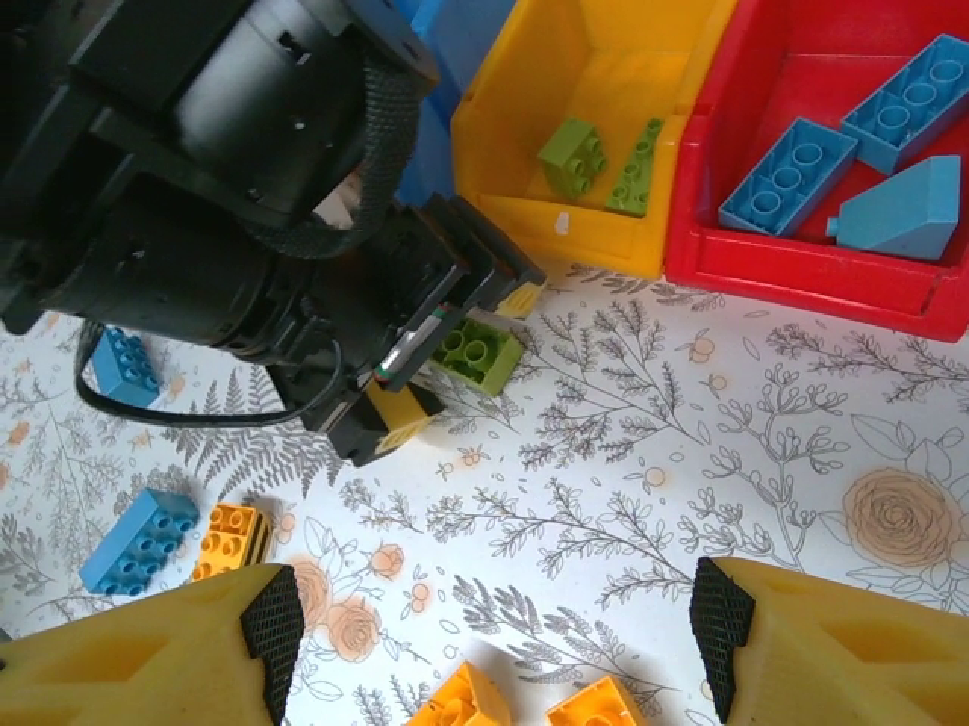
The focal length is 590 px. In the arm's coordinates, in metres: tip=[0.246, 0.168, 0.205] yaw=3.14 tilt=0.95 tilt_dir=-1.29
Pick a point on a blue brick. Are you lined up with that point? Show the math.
Blue brick: pixel (778, 195)
Spot straight below the gripper: (659, 626)
Offset right in the picture ≈ 0.088 m
Offset up in the picture ≈ 0.188 m
Picture right, in the arm's axes = (cos(yaw), sin(yaw)) = (cos(3.14), sin(3.14)) = (-1.000, 0.002)
Picture up, in the arm's axes = (-sin(yaw), cos(yaw)) = (-0.002, -1.000)
Move = offset right * picture right + offset up * picture up = 0.088 * (-1.000, 0.002) + 0.188 * (-0.002, -1.000) = (-0.088, -0.188) m
Target = tip + move = (0.246, 0.168) + (-0.088, -0.188) = (0.158, -0.020) m
Distance to move = sqrt((-0.088)^2 + (-0.188)^2) = 0.208 m
Lined up (within 0.02 m)? 0.208 >= 0.02, so no
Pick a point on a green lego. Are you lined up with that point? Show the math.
Green lego: pixel (573, 159)
Spot straight below the gripper: (659, 626)
Offset right in the picture ≈ -0.007 m
Offset up in the picture ≈ 0.238 m
Picture right, in the arm's axes = (cos(yaw), sin(yaw)) = (cos(3.14), sin(3.14)) = (-1.000, 0.002)
Picture up, in the arm's axes = (-sin(yaw), cos(yaw)) = (-0.002, -1.000)
Move = offset right * picture right + offset up * picture up = -0.007 * (-1.000, 0.002) + 0.238 * (-0.002, -1.000) = (0.007, -0.238) m
Target = tip + move = (0.246, 0.168) + (0.007, -0.238) = (0.253, -0.070) m
Distance to move = sqrt(0.007^2 + (-0.238)^2) = 0.238 m
Lined up (within 0.02 m)? 0.238 >= 0.02, so no
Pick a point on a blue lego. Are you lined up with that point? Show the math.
Blue lego: pixel (903, 117)
Spot straight below the gripper: (659, 626)
Offset right in the picture ≈ 0.149 m
Offset up in the picture ≈ 0.215 m
Picture right, in the arm's axes = (cos(yaw), sin(yaw)) = (cos(3.14), sin(3.14)) = (-1.000, 0.002)
Picture up, in the arm's axes = (-sin(yaw), cos(yaw)) = (-0.002, -1.000)
Move = offset right * picture right + offset up * picture up = 0.149 * (-1.000, 0.002) + 0.215 * (-0.002, -1.000) = (-0.149, -0.215) m
Target = tip + move = (0.246, 0.168) + (-0.149, -0.215) = (0.097, -0.047) m
Distance to move = sqrt((-0.149)^2 + (-0.215)^2) = 0.262 m
Lined up (within 0.02 m)? 0.262 >= 0.02, so no
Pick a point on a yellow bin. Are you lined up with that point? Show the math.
Yellow bin: pixel (613, 64)
Spot straight below the gripper: (659, 626)
Offset right in the picture ≈ 0.021 m, ignoring height (the point only appears left of the landing spot because of the viewpoint)
Offset up in the picture ≈ 0.333 m
Picture right, in the arm's axes = (cos(yaw), sin(yaw)) = (cos(3.14), sin(3.14)) = (-1.000, 0.002)
Picture up, in the arm's axes = (-sin(yaw), cos(yaw)) = (-0.002, -1.000)
Move = offset right * picture right + offset up * picture up = 0.021 * (-1.000, 0.002) + 0.333 * (-0.002, -1.000) = (-0.022, -0.333) m
Target = tip + move = (0.246, 0.168) + (-0.022, -0.333) = (0.224, -0.165) m
Distance to move = sqrt((-0.022)^2 + (-0.333)^2) = 0.334 m
Lined up (within 0.02 m)? 0.334 >= 0.02, so no
